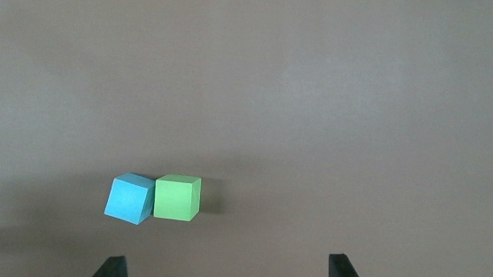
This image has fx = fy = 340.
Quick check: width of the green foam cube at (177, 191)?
Approximately 0.071 m.

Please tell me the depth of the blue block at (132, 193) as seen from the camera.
Approximately 0.540 m.

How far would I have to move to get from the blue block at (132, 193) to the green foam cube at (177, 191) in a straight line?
Approximately 0.074 m.

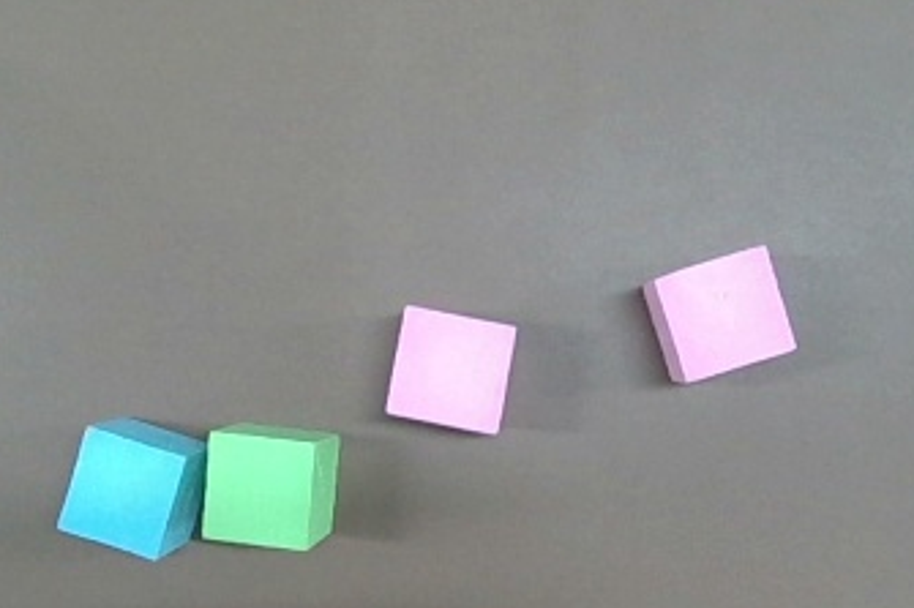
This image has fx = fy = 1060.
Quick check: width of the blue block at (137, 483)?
Approximately 0.068 m.

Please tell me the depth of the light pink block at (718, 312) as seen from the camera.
Approximately 0.565 m.

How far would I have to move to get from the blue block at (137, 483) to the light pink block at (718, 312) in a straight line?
Approximately 0.329 m.

